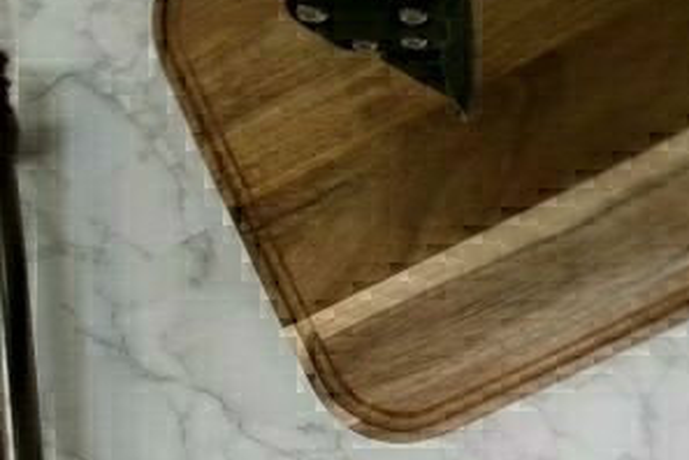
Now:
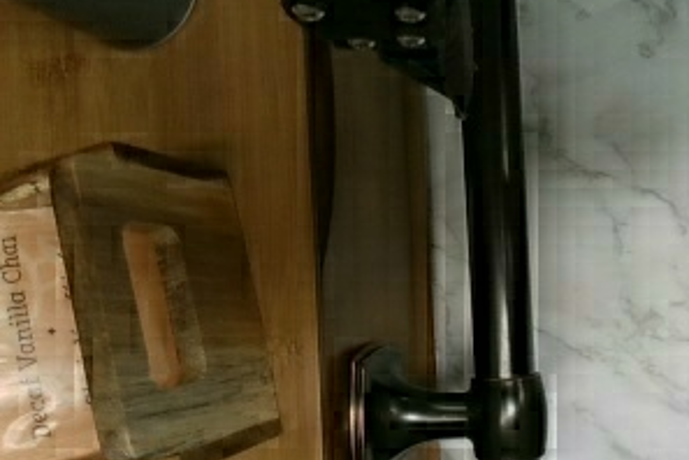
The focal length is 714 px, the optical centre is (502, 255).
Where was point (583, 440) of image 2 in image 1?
out of view
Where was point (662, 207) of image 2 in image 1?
[214, 403]
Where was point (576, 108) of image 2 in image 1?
[146, 328]
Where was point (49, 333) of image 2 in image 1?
out of view
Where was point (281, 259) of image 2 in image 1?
out of view
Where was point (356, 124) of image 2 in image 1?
out of view
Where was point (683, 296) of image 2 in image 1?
out of view
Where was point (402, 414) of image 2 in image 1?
out of view
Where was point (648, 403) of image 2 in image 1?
out of view
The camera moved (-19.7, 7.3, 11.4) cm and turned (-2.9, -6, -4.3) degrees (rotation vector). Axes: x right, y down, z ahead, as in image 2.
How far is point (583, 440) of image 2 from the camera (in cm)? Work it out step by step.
Same point in image 1: out of view, so can't triangulate
Depth by eye ≈ 31.9 cm
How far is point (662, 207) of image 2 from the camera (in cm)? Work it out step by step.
Same point in image 1: (214, 403)
Lens distortion: small
With the camera's turn undone = (214, 403) rotated by (2.9, 6, 4.3) degrees = (291, 343)
Shift in x = 291 - 662 = -371 px
Pixels from centre = 291 - 502 = -211 px
Depth = (focal length · move right - pixels from centre · move ahead) / shift = (714 · (-19.7) - (-211) · 11.4) / (-371) = (-14065.8 - (-2405.4)) / (-371) = -11660.4 / (-371) = 31.4 cm
